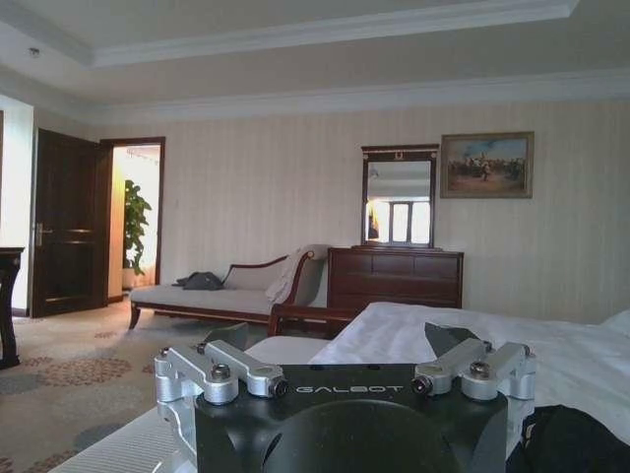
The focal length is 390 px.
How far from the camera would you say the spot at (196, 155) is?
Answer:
approx. 4.37m
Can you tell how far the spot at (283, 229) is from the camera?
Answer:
approx. 4.11m
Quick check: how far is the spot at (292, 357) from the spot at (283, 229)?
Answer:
approx. 2.61m
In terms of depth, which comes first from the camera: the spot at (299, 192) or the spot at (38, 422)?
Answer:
the spot at (38, 422)
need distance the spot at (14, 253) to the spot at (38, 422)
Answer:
approx. 1.22m
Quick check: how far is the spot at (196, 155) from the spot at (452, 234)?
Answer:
approx. 2.88m
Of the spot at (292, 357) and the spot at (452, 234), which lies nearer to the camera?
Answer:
the spot at (292, 357)
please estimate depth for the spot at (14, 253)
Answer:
approx. 2.53m
